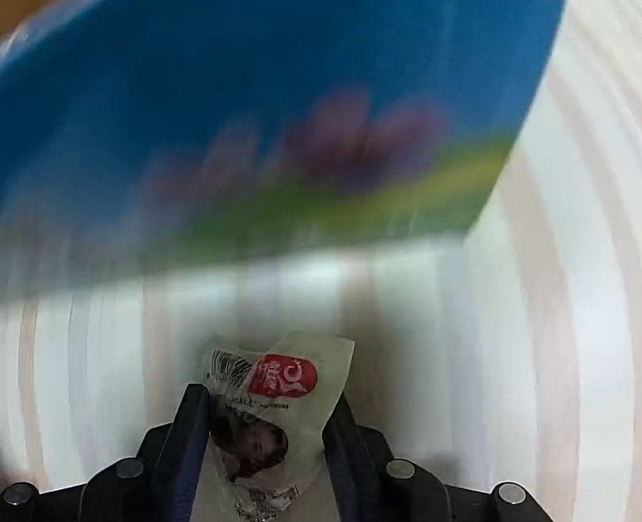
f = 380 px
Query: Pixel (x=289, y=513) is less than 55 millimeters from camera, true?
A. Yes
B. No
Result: B
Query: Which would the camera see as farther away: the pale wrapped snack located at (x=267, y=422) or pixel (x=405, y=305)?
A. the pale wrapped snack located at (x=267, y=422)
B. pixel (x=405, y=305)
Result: B
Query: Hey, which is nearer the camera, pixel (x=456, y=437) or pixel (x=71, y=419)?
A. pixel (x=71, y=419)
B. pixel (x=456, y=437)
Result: B
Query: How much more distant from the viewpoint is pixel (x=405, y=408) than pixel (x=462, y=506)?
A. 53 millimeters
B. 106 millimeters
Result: A
